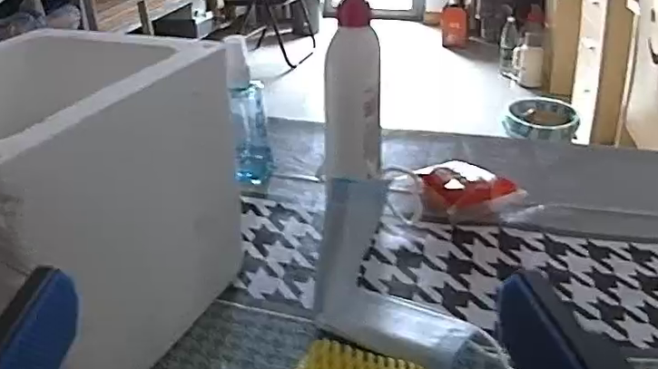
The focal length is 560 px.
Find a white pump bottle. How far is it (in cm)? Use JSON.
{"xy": [352, 92], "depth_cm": 39.5}
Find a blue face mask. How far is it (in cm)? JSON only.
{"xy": [397, 330], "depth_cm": 29.7}
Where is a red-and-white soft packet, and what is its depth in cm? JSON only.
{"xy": [468, 190], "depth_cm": 41.0}
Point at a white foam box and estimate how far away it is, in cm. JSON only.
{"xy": [68, 190], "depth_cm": 22.2}
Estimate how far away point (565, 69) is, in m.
2.436
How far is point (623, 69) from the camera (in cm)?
159.5
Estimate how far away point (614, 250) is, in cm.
35.8
